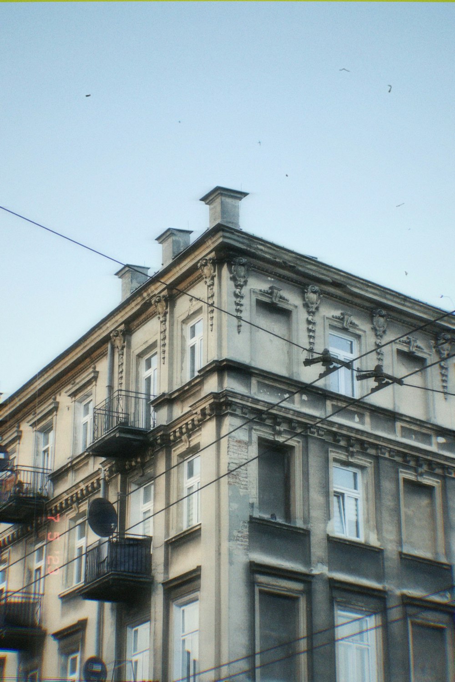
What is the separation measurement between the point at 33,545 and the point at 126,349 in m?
6.58

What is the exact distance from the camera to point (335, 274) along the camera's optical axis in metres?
27.8

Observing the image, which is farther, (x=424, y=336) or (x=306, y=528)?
(x=424, y=336)

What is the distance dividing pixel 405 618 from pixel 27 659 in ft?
33.2

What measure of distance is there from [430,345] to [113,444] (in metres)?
8.24

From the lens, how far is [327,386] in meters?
26.8

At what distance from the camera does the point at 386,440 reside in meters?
27.2

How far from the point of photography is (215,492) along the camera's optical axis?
24.1 metres

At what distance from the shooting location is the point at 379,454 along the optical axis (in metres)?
27.0

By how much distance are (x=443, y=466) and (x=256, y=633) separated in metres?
7.46

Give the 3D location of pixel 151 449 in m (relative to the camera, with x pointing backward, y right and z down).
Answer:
(-26.92, -1.71, 2.43)

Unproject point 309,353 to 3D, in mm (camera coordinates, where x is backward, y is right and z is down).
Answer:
(-26781, 1828, 279)

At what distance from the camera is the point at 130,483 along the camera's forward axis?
90.8 feet

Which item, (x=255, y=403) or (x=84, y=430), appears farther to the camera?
(x=84, y=430)

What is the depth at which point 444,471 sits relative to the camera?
28328 mm

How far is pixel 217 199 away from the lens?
2692 cm

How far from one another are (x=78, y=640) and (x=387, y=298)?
35.7 ft

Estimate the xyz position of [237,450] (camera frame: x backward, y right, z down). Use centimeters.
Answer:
(-2442, 20, 222)

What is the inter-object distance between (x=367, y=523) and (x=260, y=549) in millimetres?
3384

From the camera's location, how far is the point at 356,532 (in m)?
26.1

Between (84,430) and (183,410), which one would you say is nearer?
(183,410)
